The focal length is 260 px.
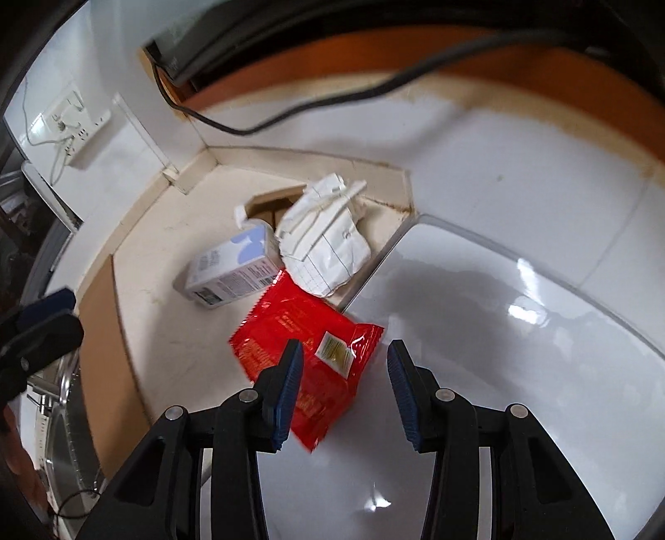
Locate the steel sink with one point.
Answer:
(66, 435)

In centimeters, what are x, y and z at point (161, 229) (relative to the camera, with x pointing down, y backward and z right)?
(-9.5, -34.6, -30.0)

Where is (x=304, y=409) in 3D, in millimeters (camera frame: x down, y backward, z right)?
(67, -128, -20)

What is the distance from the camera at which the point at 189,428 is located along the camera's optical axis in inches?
2.46

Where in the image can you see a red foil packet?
[308,344]

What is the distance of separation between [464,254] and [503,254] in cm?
3.0

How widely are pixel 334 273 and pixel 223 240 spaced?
0.559 feet

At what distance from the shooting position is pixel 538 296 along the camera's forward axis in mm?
131

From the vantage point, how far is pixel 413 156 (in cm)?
14.5

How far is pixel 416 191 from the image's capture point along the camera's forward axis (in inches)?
6.67

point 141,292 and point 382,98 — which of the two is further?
point 141,292

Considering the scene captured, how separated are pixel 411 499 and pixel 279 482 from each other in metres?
0.082

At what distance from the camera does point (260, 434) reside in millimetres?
62

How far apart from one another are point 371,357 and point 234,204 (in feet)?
0.808

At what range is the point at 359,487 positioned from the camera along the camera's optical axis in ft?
0.371

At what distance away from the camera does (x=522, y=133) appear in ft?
0.271

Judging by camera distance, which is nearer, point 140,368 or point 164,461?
point 164,461

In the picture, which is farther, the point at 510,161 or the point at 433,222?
the point at 433,222

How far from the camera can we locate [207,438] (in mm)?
62
